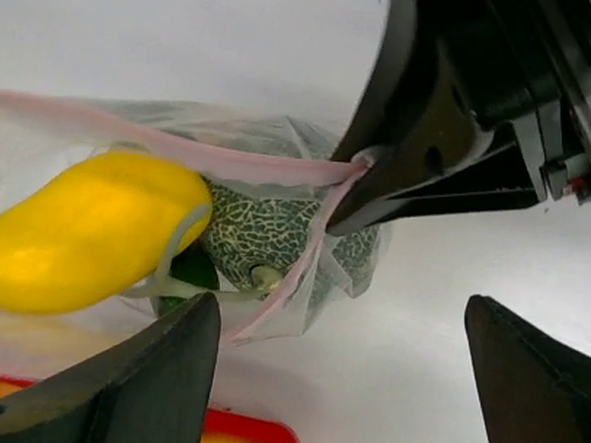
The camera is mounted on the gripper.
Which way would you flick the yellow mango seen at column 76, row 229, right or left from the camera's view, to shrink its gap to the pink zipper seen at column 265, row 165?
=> right
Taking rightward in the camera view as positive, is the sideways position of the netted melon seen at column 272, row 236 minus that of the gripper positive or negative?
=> negative
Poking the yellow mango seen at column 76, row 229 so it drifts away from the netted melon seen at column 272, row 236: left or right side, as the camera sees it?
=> right
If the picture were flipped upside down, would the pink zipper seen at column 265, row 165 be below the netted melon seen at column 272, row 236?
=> yes
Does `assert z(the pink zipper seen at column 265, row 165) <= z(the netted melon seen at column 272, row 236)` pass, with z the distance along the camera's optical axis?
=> yes
